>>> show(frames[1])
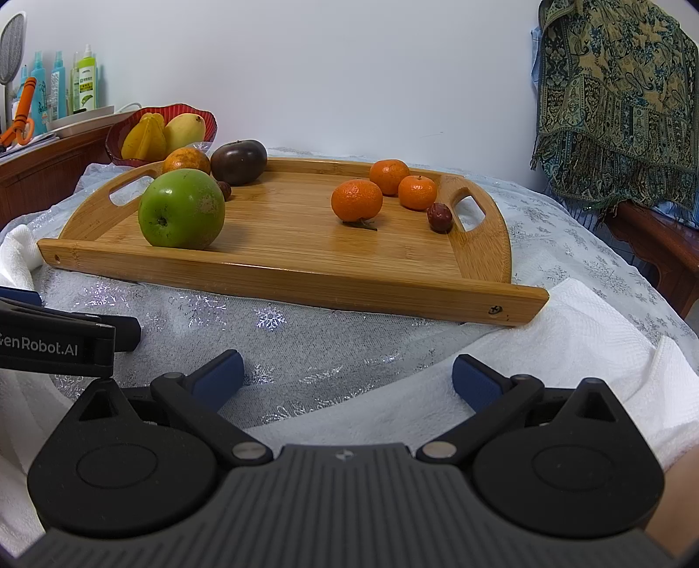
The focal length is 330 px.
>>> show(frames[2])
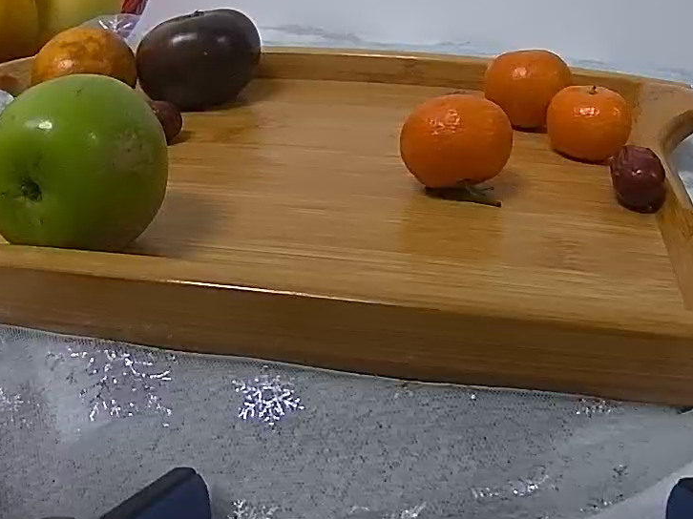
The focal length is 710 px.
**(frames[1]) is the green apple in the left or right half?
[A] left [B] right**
[A]

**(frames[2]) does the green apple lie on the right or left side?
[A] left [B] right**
[A]

